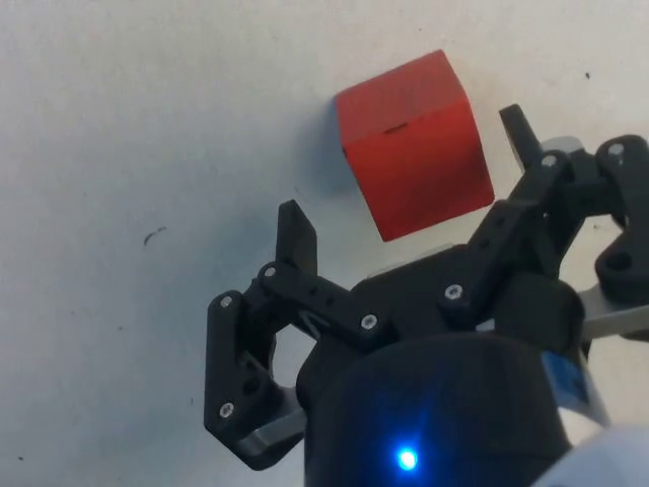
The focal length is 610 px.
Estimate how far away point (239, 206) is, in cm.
30.6
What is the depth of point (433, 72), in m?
0.24
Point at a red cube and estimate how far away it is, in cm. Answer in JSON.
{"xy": [409, 131], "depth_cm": 22.6}
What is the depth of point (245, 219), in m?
0.31
